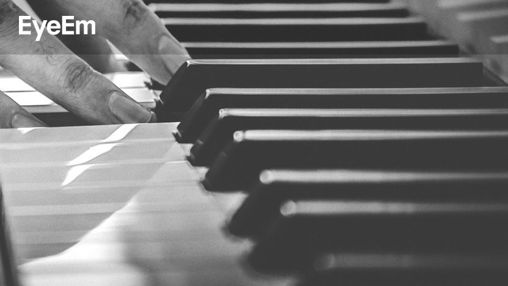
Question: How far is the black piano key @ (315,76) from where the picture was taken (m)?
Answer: 0.424

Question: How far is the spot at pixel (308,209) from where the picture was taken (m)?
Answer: 0.330

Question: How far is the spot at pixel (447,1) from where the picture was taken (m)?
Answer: 0.455

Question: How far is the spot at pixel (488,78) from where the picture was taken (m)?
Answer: 0.426

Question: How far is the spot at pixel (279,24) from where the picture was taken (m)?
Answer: 0.469

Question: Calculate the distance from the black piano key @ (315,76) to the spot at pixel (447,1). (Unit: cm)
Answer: 6.0

